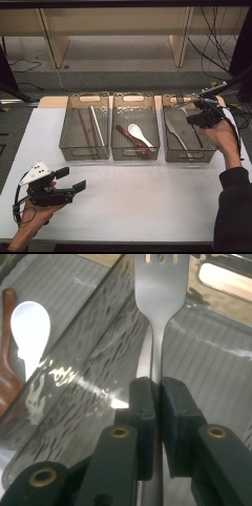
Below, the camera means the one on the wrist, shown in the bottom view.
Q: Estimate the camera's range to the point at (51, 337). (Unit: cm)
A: 27.1 cm
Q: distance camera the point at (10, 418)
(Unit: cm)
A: 16.6 cm
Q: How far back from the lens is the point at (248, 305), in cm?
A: 24.6 cm
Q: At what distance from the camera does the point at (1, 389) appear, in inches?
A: 8.9 in
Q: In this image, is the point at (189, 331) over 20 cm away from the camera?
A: yes
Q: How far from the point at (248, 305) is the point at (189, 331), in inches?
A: 2.7 in
